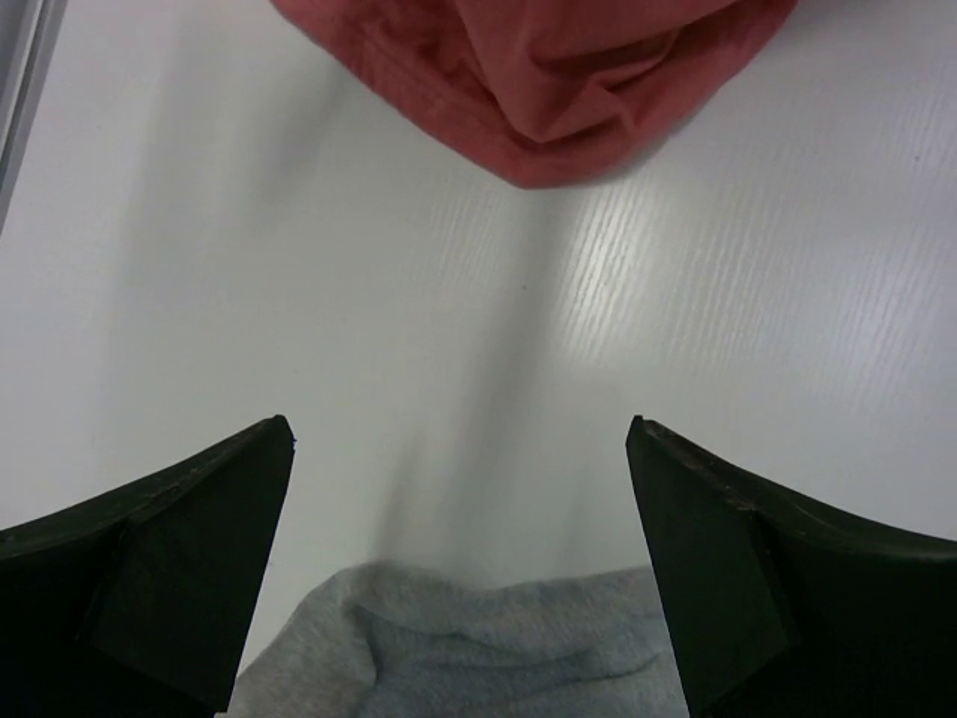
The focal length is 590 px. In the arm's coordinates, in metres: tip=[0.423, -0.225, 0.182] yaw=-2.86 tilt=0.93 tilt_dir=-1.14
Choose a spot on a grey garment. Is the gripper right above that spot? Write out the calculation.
Grey garment: at (394, 642)
Where the gripper would land: (533, 408)
Error right in the image ~ -0.077 m
Error up in the image ~ -0.127 m
Image right, in the arm's axes = (cos(yaw), sin(yaw)) = (cos(-2.86), sin(-2.86)) = (-0.961, -0.278)
Image up, in the arm's axes = (-sin(yaw), cos(yaw)) = (0.278, -0.961)
Move = error right * image right + error up * image up = -0.077 * (-0.961, -0.278) + (-0.127) * (0.278, -0.961) = (0.039, 0.143) m
Target = tip + move = (0.423, -0.225) + (0.039, 0.143) = (0.462, -0.082) m
Distance to move = sqrt(0.039**2 + 0.143**2) = 0.148 m
Lined up (within 0.02 m)? 0.148 >= 0.02, so no
